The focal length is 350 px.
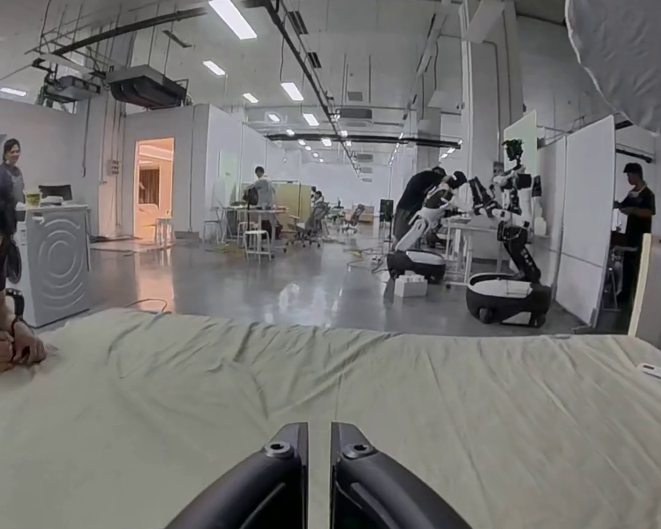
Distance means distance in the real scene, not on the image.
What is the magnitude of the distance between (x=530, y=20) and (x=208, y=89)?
690.3cm

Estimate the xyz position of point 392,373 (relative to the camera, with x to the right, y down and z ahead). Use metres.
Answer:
(0.145, 0.255, 0.789)

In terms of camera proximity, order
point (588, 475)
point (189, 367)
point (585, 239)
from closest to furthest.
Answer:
point (588, 475) < point (189, 367) < point (585, 239)

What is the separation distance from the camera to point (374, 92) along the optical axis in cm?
747.7

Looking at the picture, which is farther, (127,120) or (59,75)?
(127,120)

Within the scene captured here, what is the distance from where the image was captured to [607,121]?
2.116 m

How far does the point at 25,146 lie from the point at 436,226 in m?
7.425

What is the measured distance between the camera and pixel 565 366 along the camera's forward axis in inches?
31.67

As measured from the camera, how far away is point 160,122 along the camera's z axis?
6673mm

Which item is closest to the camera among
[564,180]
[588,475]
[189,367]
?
[588,475]

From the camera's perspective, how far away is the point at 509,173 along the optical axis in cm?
260.0

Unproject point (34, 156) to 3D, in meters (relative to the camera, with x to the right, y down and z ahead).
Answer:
(-5.813, -2.204, 5.094)

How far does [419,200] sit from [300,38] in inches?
184.29

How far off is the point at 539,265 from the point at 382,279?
6.331 feet

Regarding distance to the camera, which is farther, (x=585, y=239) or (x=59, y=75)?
(x=59, y=75)

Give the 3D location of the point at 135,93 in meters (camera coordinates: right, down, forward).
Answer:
(-3.841, -3.450, 5.766)

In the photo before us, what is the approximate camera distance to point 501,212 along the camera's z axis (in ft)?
8.263

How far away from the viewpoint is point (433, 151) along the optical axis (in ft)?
22.574

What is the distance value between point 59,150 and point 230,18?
190.14 inches

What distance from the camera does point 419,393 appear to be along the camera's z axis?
0.696 meters

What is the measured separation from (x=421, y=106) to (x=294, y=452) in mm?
7923

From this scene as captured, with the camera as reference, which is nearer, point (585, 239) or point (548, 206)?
point (585, 239)

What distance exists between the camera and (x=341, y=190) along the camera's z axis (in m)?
7.272
